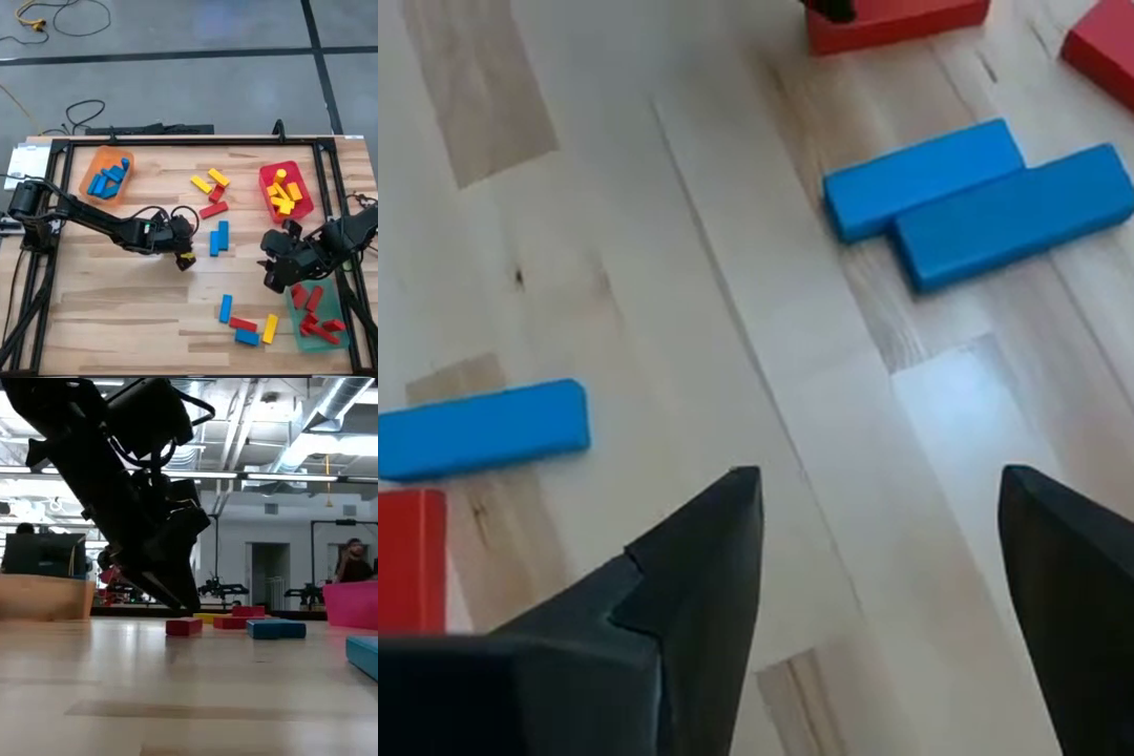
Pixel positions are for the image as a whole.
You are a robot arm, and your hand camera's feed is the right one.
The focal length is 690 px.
| side offset from the gripper to the single blue block at (479,427) | 13.2cm to the left |
| forward gap from fingertips along the approach axis to the single blue block at (479,427) | 12.9cm |
